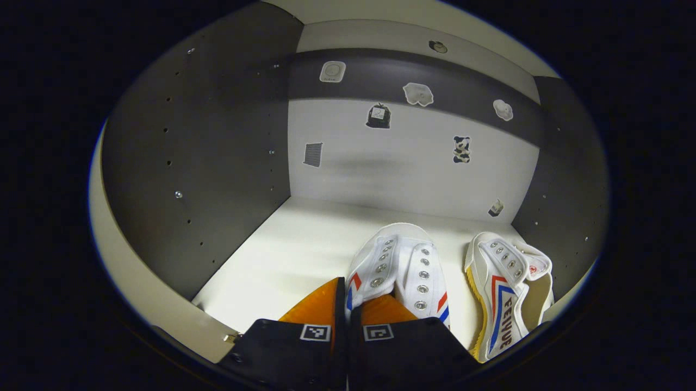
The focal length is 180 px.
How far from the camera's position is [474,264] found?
0.148m

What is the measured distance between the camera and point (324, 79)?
0.197 m

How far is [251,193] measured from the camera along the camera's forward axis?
0.205 m

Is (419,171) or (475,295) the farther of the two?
(419,171)

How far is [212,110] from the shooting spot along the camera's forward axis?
0.346 feet

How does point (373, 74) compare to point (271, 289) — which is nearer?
point (271, 289)

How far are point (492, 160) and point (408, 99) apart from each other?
18.5 centimetres

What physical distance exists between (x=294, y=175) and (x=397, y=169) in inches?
7.06

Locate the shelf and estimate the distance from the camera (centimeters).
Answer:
(293, 255), 19.2 centimeters

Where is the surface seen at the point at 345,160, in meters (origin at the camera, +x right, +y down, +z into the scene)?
(-0.002, -0.069, 0.272)

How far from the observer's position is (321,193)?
31.6 centimetres

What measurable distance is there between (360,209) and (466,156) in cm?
21.3

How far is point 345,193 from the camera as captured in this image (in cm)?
30.7

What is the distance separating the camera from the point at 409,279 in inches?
4.11

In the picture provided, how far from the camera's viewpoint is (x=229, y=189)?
0.162 metres

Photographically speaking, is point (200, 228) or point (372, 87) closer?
point (200, 228)

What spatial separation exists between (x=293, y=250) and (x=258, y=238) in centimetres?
5.8

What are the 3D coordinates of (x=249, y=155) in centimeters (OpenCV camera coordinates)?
(-12.0, -6.0, 18.6)
